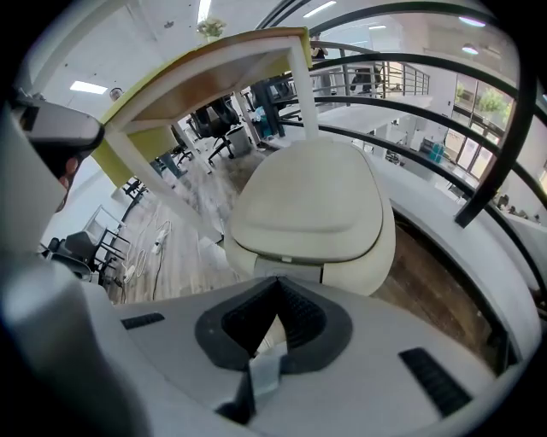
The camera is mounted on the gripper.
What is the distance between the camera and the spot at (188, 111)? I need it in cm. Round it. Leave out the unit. 92
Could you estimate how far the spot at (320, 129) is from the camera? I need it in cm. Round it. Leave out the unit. 69
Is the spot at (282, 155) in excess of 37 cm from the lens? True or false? false
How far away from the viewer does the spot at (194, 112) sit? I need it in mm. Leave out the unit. 1058
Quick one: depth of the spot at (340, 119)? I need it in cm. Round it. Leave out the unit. 121
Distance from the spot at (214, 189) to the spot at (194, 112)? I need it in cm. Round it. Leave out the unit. 97
